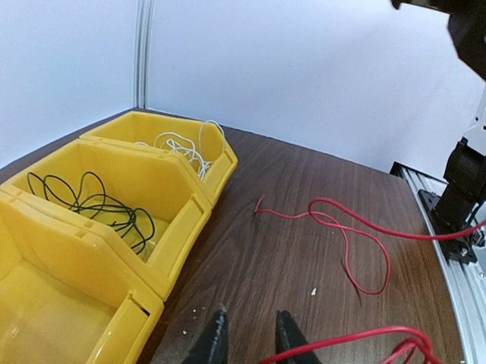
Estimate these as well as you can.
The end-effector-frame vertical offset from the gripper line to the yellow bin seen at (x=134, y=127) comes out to 3cm up.
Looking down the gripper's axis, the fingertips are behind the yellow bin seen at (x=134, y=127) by 29cm.
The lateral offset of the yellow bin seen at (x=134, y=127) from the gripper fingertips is 18cm to the left.
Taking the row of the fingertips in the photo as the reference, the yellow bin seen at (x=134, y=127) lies above it.
